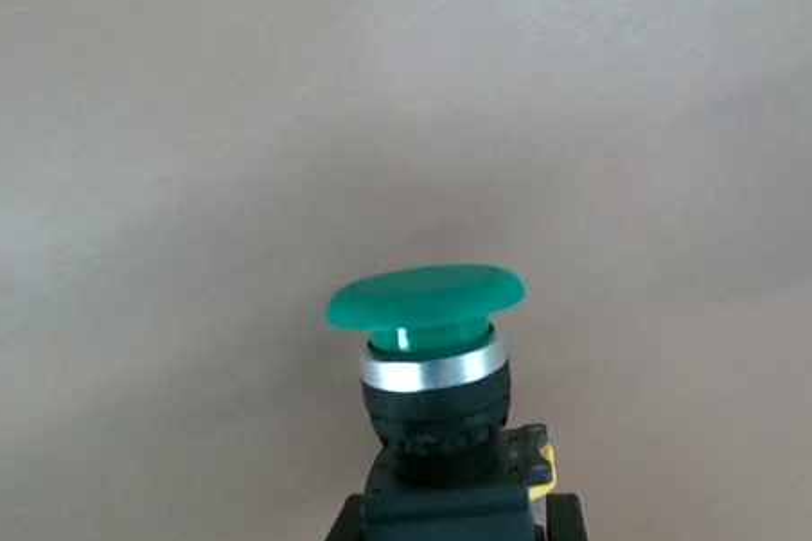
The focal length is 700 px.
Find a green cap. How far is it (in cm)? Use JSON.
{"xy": [423, 299], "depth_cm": 13.1}
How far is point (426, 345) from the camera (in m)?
0.132
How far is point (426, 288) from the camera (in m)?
0.138
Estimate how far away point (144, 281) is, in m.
0.280
